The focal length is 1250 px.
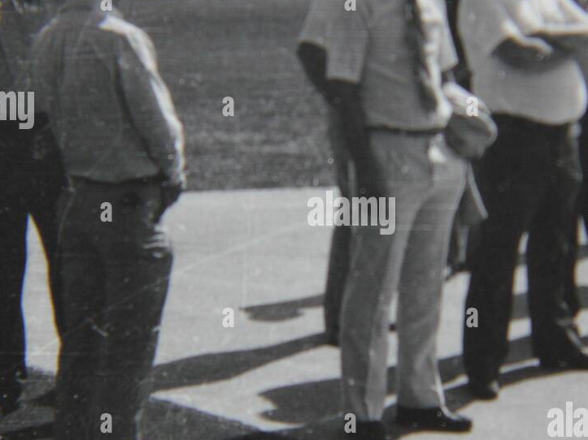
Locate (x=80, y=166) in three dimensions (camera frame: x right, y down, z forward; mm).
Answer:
(-605, -151, 3576)

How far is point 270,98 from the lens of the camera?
1804cm

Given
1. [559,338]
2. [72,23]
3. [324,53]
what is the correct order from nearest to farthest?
1. [72,23]
2. [324,53]
3. [559,338]

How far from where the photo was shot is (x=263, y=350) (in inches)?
223

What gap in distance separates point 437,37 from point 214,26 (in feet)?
2.63

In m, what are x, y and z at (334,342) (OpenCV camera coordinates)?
(0.19, 0.57, 5.71)

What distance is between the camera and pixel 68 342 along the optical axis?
145 inches

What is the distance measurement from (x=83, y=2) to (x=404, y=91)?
1.29 metres

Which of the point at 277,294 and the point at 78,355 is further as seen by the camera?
the point at 277,294

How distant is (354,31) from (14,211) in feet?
4.70

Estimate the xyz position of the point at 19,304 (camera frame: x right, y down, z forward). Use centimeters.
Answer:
(-103, 32, 470)

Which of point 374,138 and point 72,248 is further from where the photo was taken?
point 374,138

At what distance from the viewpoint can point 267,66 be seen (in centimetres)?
1747

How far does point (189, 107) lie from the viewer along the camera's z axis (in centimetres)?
672

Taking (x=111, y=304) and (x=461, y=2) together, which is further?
(x=461, y=2)

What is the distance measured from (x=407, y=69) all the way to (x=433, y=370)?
45.2 inches

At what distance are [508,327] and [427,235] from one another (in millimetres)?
798

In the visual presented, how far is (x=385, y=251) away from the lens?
14.6 feet

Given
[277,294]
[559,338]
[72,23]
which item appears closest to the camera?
[72,23]

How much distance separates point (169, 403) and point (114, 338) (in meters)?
1.27

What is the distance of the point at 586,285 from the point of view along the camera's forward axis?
7.04m

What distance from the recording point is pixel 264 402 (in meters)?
4.94

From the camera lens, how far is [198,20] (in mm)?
4154
